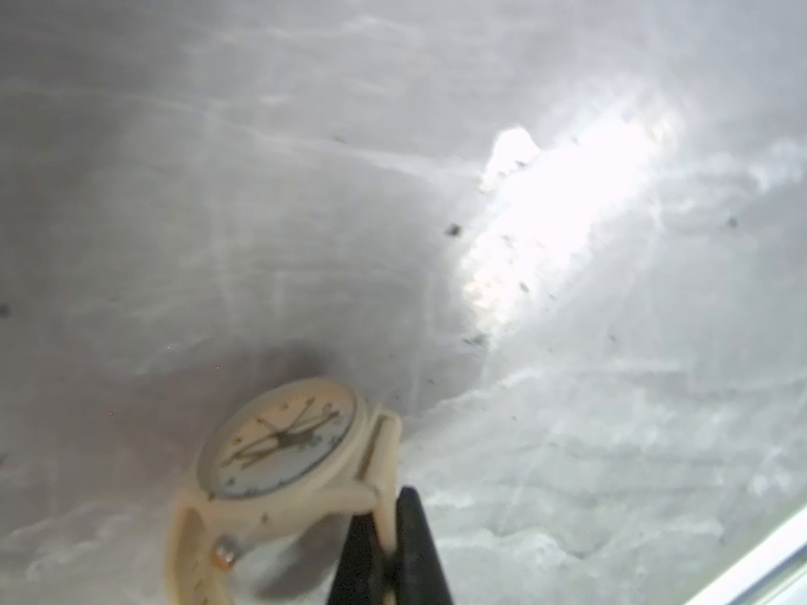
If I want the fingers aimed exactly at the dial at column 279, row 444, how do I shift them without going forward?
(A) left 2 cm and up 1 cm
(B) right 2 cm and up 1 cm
A
